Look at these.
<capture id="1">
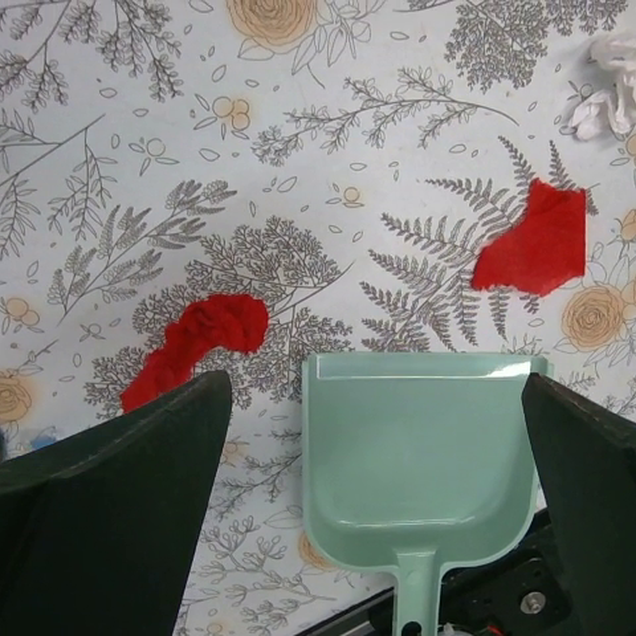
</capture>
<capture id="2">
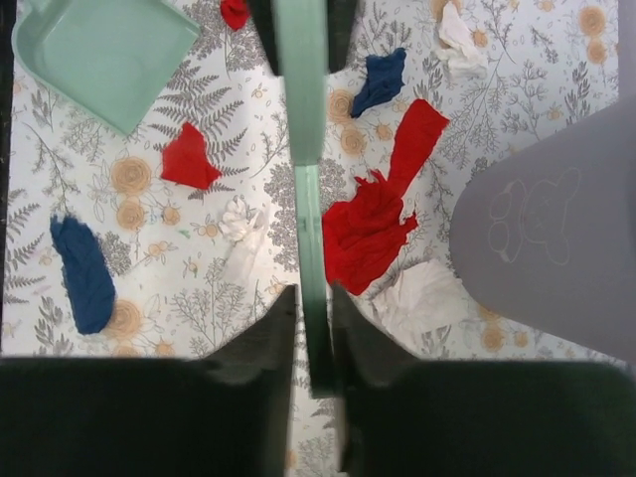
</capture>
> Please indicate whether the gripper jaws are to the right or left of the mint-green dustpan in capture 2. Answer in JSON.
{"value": "right"}
